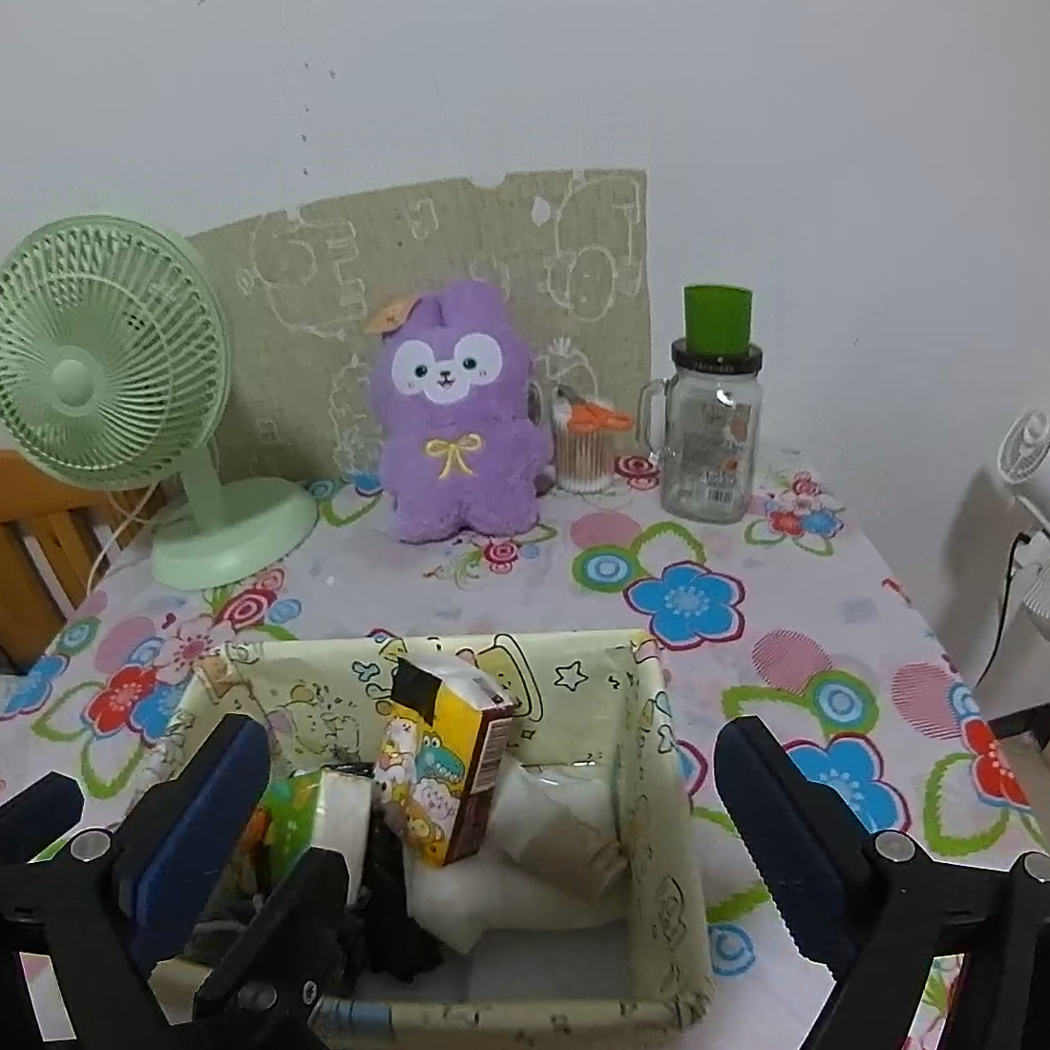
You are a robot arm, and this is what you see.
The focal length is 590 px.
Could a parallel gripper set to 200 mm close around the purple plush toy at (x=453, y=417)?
Yes
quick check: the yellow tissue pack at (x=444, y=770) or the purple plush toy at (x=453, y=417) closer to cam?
yellow tissue pack
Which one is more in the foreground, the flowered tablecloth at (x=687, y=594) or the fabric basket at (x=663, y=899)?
fabric basket
